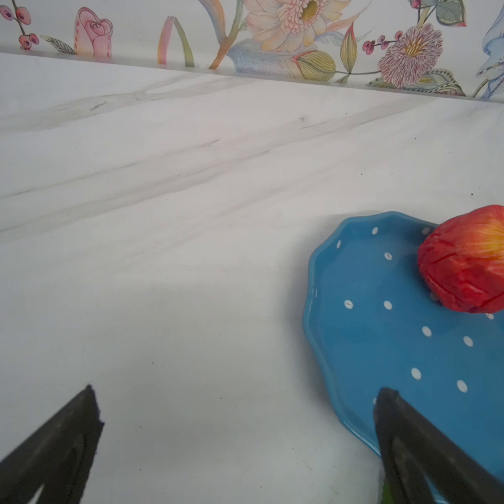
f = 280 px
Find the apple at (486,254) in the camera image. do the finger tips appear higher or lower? The finger tips are lower in the camera image.
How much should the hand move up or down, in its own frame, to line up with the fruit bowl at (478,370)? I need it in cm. Move 7.9 centimeters down.
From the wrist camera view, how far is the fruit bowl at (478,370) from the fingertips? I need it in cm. Close to 20.7 centimeters.
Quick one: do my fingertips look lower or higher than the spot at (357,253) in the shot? The fingertips are lower in the shot.
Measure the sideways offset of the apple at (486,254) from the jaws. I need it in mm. That's 157 millimeters to the right.
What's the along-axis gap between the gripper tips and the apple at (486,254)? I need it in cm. Approximately 9.4 centimeters.
